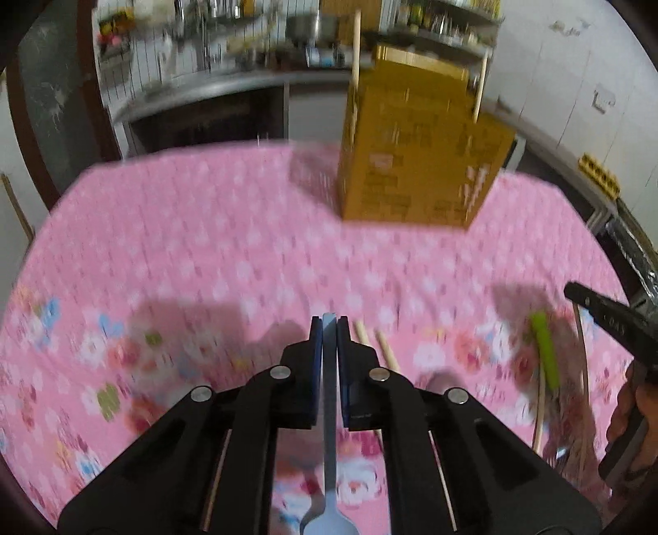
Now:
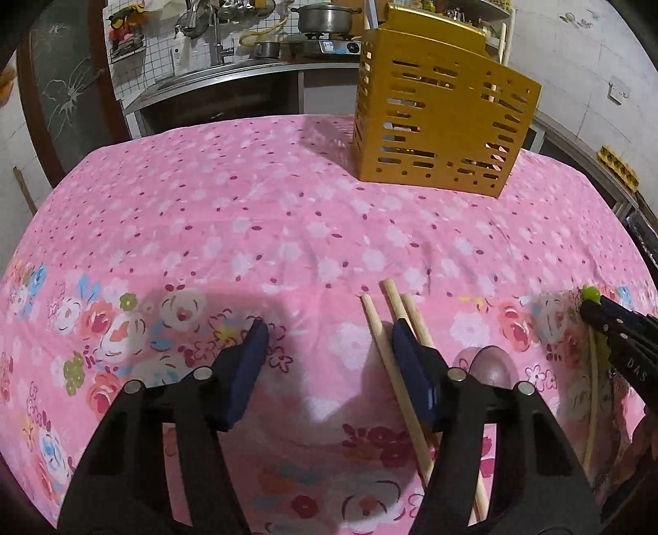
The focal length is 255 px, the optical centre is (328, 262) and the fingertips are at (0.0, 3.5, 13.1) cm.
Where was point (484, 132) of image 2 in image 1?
[457, 176]
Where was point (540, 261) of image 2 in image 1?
[500, 291]
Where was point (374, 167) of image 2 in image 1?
[355, 210]
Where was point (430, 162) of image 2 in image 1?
[406, 204]
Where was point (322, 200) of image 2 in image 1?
[311, 244]
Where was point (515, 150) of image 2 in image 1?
[485, 189]
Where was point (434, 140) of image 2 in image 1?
[410, 186]
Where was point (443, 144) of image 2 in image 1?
[418, 189]
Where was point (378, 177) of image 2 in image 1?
[360, 218]
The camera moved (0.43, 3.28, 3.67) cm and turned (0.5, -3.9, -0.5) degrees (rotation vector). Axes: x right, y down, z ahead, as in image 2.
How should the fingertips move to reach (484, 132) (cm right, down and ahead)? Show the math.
In image 1: (457, 176)
Lens distortion: too large to triangulate
Estimated depth: about 16.4 cm
Right of the camera: about 13.1 cm
Down from the camera: about -10.9 cm
Offset = (right, down, depth) - fingertips = (13.1, -10.9, 16.4) - (0.0, 3.5, 13.1) = (13.1, -14.4, 3.3) cm
Would closing now pinch that exact spot? no
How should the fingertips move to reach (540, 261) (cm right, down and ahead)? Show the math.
In image 1: (500, 291)
Lens distortion: too large to triangulate
Estimated depth: about 16.0 cm
Right of the camera: about 18.0 cm
Down from the camera: about -0.1 cm
Offset = (right, down, depth) - fingertips = (18.0, -0.1, 16.0) - (0.0, 3.5, 13.1) = (18.0, -3.6, 2.9) cm
Would closing now pinch that exact spot? no
